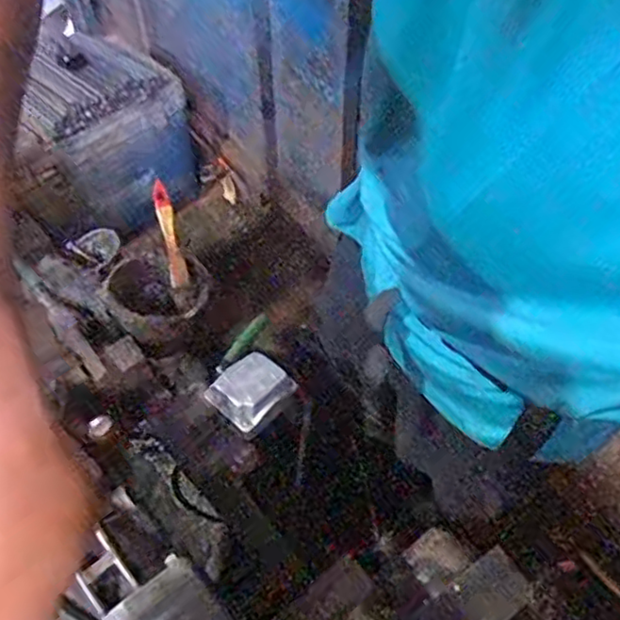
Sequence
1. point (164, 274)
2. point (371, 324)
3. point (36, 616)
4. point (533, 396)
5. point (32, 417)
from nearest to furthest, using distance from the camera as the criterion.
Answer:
point (32, 417), point (36, 616), point (533, 396), point (164, 274), point (371, 324)

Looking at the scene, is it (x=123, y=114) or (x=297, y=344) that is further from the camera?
(x=123, y=114)

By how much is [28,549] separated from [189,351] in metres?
0.581

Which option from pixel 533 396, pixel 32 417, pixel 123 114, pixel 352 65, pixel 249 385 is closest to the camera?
pixel 32 417

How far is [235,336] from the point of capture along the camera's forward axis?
32.06 inches

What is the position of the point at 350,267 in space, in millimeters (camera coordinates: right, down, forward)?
(57, -59, 874)

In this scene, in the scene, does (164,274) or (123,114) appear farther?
(123,114)

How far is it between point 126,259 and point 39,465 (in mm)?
605

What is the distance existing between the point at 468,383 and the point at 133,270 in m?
0.467

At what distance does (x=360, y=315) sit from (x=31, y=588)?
70.1 cm

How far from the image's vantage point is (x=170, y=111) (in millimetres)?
1534

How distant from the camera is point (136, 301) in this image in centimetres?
76.0

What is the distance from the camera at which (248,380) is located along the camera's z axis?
0.705m

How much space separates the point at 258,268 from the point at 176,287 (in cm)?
11.4

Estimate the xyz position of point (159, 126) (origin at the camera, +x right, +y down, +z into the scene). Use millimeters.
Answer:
(-371, -452, 1554)

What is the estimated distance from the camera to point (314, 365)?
0.887 meters

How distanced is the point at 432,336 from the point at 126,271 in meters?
0.447

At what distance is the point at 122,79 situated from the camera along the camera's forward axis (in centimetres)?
138.5

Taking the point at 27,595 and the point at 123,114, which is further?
the point at 123,114

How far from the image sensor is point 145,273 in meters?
0.780

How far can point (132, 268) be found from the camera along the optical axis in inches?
30.57

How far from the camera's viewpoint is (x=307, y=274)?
0.857 meters

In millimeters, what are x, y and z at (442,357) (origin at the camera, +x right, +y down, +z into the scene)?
(98, 35, 468)
